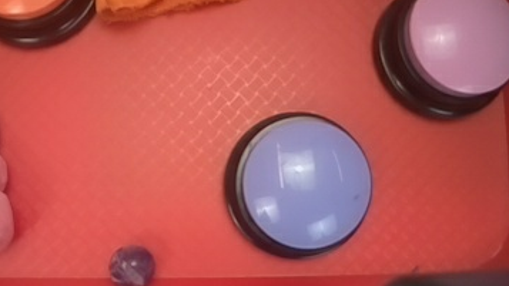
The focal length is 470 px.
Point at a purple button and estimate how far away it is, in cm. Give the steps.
Location: (302, 175)
Edge pixels: (249, 235), (348, 136)
Span in the image = sqrt((348 - 249)^2 + (235 - 136)^2) = 140 px
Real span ≈ 7.9 cm
Depth = focal length * real span / span in the image = 470 * 7.9 / 140 = 26.5 cm
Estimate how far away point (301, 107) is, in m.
0.30
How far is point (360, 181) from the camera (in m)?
0.26
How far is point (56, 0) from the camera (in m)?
0.27
